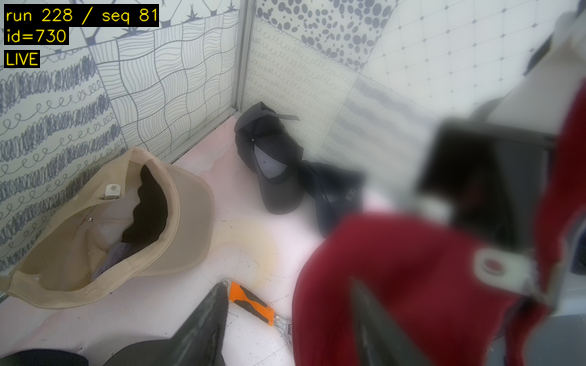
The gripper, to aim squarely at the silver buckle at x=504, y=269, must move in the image up.
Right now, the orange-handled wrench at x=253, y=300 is 336 millimetres from the gripper tips.
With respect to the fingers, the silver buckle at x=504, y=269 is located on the right.
